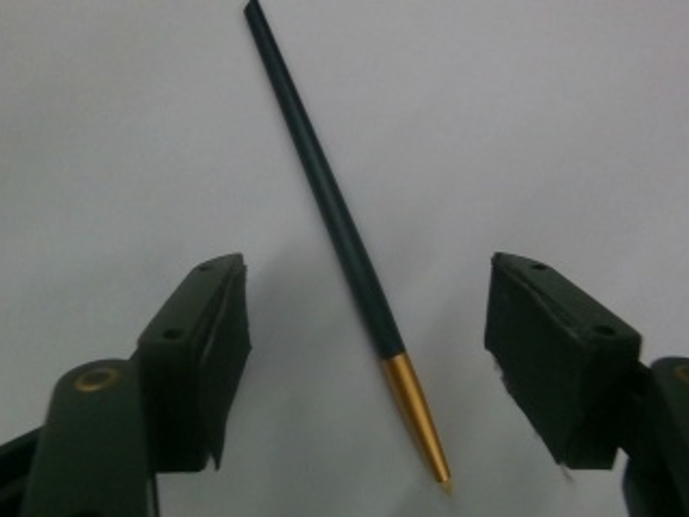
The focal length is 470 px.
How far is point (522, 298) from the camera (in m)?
0.087
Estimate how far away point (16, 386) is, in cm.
11.6
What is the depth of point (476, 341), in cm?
13.9
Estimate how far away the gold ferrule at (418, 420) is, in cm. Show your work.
True size ~ 3.8 cm
Edge pixels: (394, 358), (444, 484)
Size in pixels = sqrt((444 - 394)**2 + (484 - 358)**2) = 136 px
Distance from the camera = focal length * true size / size in pixels = 470 * 3.8 / 136 = 13.1 cm
